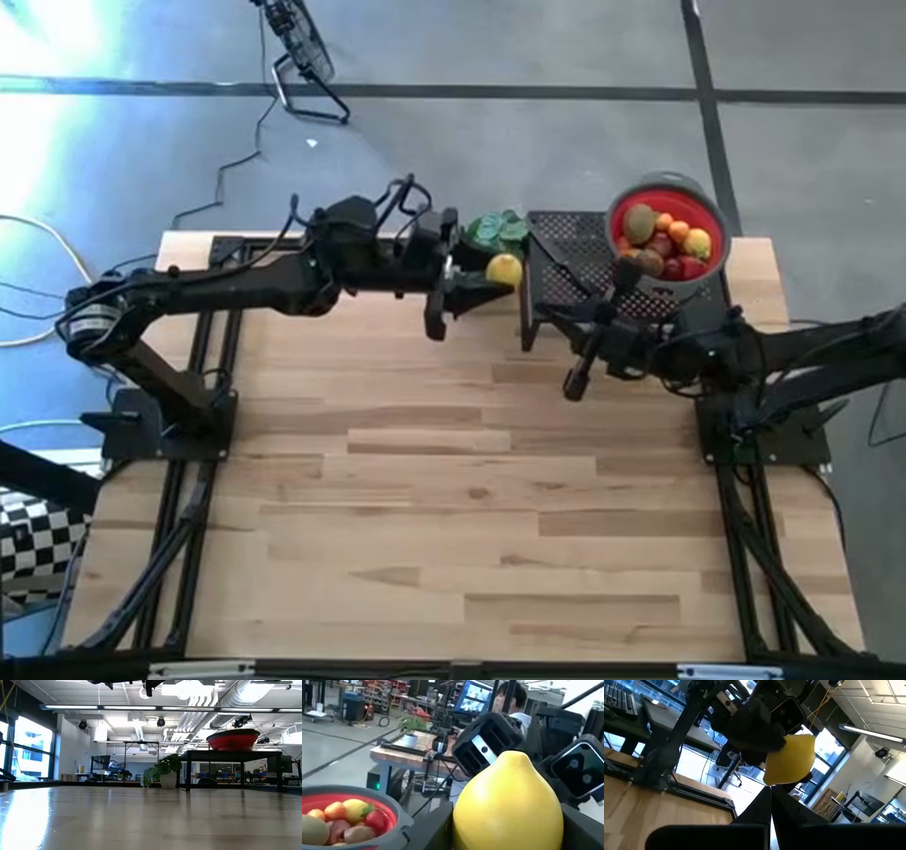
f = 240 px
From the lens, pixel (312, 732) is about 16.2 feet away.
The depth at pixel (333, 780) is 10.5 feet.
Relative to the camera, pixel (533, 686) sits at a depth of 16.2 feet.
Pixel (337, 728) appears at a camera distance of 18.0 feet.
When pixel (326, 736) and the yellow lemon at (508, 826) are compared by distance to the camera, the closer is the yellow lemon at (508, 826).
Of pixel (398, 742) and pixel (472, 745), the shallower in depth is pixel (472, 745).
